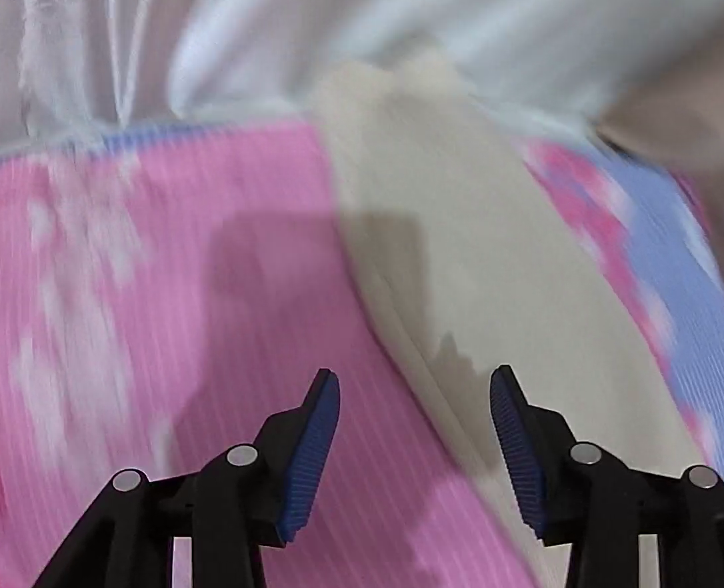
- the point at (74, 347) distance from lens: 120 mm
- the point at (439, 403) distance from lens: 148 mm
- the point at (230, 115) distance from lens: 174 mm
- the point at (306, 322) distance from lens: 150 mm
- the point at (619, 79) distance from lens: 249 mm
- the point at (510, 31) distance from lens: 213 mm
